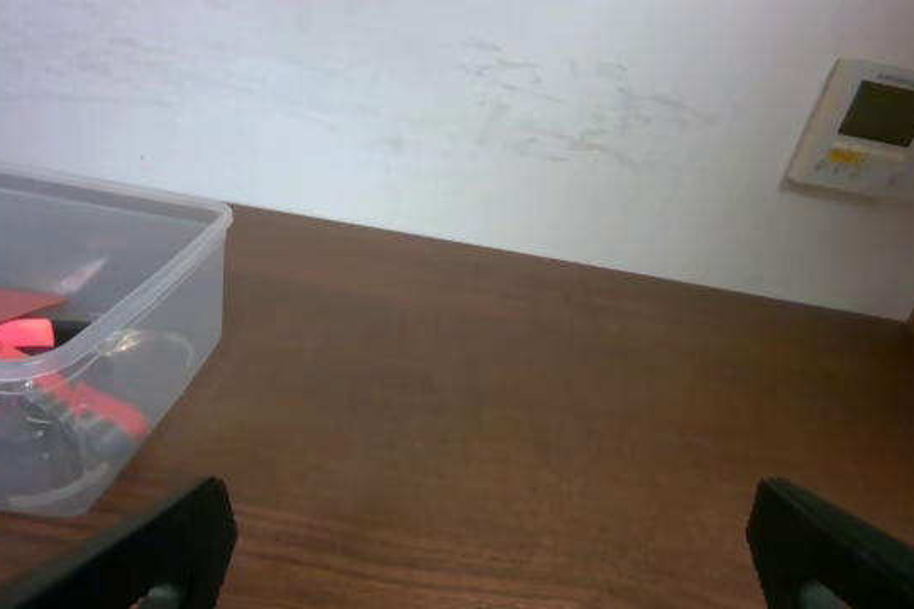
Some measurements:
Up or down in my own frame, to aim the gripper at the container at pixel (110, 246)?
Down.
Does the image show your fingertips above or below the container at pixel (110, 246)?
Below.
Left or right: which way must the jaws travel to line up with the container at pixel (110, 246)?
left
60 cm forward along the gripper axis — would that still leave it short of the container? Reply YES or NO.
NO.
